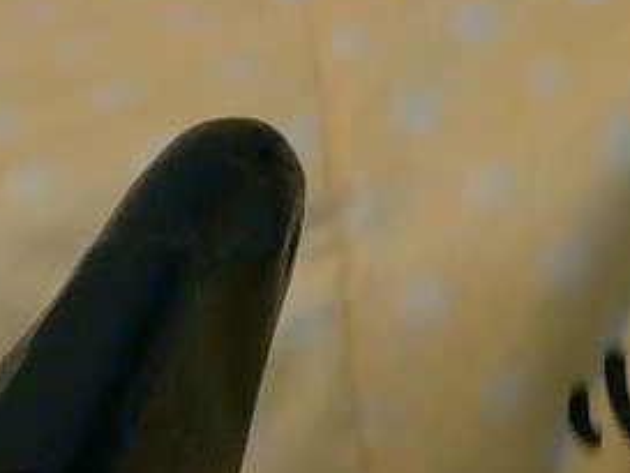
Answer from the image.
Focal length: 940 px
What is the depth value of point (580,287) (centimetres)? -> 18.7 centimetres
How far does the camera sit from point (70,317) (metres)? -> 0.072 metres
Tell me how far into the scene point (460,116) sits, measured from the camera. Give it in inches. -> 8.1 inches
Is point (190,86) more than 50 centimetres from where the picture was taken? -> No
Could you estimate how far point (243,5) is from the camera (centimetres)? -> 24.9 centimetres
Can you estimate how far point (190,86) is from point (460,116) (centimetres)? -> 7.2 centimetres
